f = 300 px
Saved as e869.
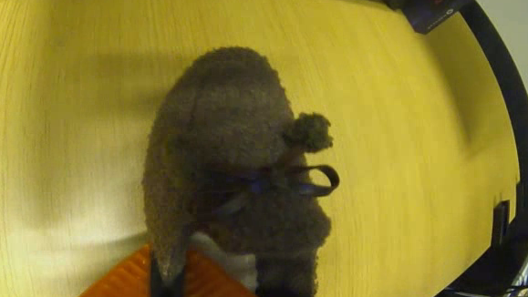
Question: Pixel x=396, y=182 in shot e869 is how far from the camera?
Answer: 0.256 metres

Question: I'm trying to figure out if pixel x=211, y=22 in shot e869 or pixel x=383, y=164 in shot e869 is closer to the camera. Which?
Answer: Pixel x=211, y=22 in shot e869

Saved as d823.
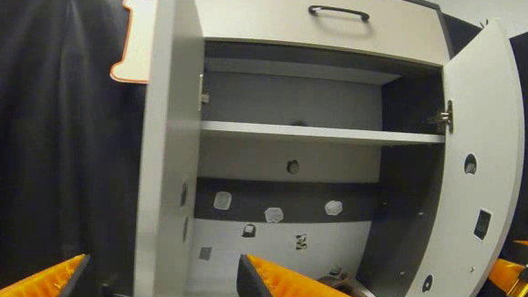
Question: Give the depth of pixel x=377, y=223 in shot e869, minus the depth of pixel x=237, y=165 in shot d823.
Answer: -0.465 metres

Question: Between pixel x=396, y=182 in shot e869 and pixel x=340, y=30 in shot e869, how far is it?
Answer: 0.179 metres

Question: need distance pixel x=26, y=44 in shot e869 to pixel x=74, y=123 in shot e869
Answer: 0.091 metres

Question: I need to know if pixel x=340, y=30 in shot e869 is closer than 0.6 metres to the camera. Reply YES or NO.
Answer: YES

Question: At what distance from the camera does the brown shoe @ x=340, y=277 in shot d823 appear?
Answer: 0.640 metres

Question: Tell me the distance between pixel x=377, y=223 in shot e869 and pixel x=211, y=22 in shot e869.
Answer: 0.239 metres

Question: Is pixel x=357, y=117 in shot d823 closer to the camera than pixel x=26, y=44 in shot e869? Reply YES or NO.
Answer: NO

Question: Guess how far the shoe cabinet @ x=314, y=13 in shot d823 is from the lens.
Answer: 0.449 metres

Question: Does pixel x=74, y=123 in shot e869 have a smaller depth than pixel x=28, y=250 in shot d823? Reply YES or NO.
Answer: YES

